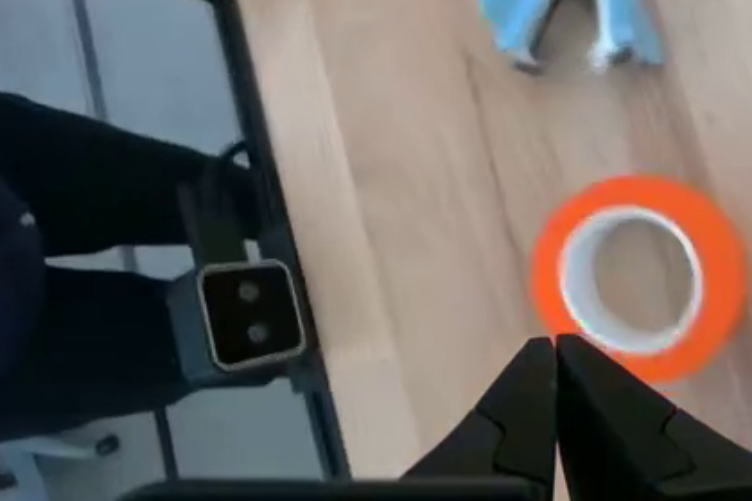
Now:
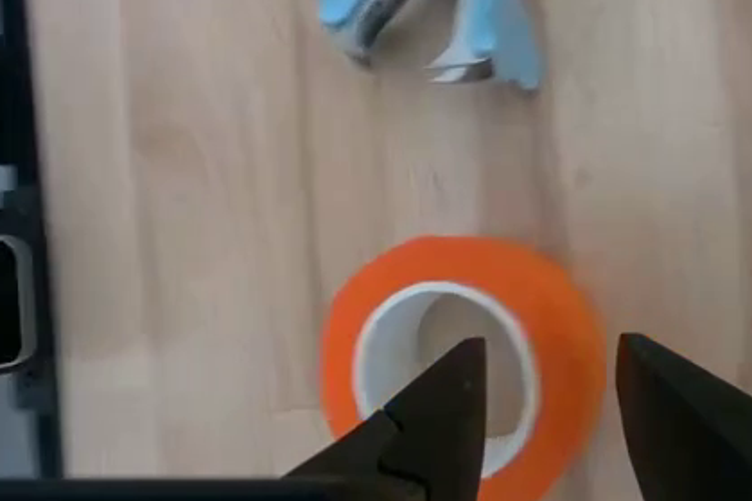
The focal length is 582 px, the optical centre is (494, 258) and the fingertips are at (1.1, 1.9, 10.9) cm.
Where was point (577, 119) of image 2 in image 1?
[696, 77]
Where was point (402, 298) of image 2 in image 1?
[590, 226]
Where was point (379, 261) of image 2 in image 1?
[566, 204]
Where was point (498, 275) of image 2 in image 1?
[658, 199]
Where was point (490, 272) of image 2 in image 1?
[652, 197]
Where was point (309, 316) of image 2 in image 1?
[513, 268]
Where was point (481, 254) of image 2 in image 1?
[642, 185]
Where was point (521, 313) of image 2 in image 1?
[684, 221]
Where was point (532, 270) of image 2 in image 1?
[684, 191]
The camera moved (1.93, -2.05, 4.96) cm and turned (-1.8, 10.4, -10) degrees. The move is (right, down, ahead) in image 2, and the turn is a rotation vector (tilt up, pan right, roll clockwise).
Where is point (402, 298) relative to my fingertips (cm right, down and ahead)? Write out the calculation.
Same point in image 1: (590, 226)
Lens distortion: small
Without the rotation = (590, 226) rotated by (1.8, -10.4, 10) degrees = (490, 216)
Parallax in x = 490 - 402 = 88 px
Pixels from centre = 490 - 494 = -4 px
Depth = (focal length × move right - pixels from centre × move ahead) / parallax = (582 × 1.93 - (-4) × 4.96) / 88 = (1123.26 - (-19.84)) / 88 = 1143.1 / 88 = 13.0 cm
Right of the camera = (x - centre x) × depth / focal length = (402 - 494) × 13.0 / 582 = -2.1 cm
Down from the camera = (y - centre y) × depth / focal length = (298 - 258) × 13.0 / 582 = 0.9 cm
Offset = (right, down, depth) - fingertips = (-2.1, 0.9, 13.0) - (1.1, 1.9, 10.9) = (-3.2, -1.0, 2.1) cm
Between the fingers? no
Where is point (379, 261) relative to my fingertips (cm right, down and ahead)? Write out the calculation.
Same point in image 1: (566, 204)
Lens distortion: small
Without the rotation = (566, 204) rotated by (1.8, -10.4, 10) degrees = (470, 190)
Parallax in x = 470 - 379 = 91 px
Pixels from centre = 470 - 494 = -24 px
Depth = (focal length × move right - pixels from centre × move ahead) / parallax = (582 × 1.93 - (-24) × 4.96) / 91 = (1123.26 - (-119.04)) / 91 = 1242.3 / 91 = 13.7 cm
Right of the camera = (x - centre x) × depth / focal length = (379 - 494) × 13.7 / 582 = -2.7 cm
Down from the camera = (y - centre y) × depth / focal length = (261 - 258) × 13.7 / 582 = 0.1 cm
Offset = (right, down, depth) - fingertips = (-2.7, 0.1, 13.7) - (1.1, 1.9, 10.9) = (-3.8, -1.8, 2.8) cm
Between the fingers? no
